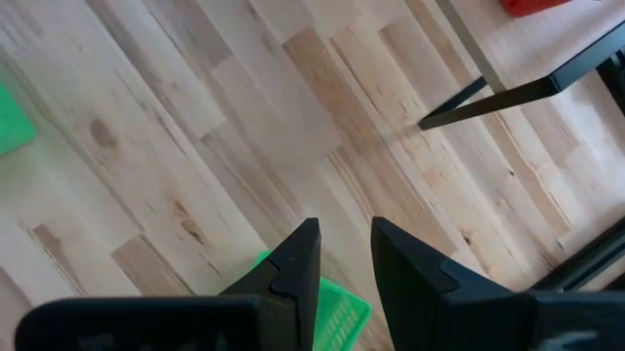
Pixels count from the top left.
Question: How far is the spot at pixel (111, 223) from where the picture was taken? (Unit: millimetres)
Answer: Around 316 mm

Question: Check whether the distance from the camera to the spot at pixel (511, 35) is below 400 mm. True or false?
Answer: True

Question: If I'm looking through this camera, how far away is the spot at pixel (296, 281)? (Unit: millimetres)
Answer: Around 63 mm

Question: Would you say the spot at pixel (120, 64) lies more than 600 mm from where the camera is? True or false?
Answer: False

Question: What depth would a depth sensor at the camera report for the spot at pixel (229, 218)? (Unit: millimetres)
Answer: Around 326 mm

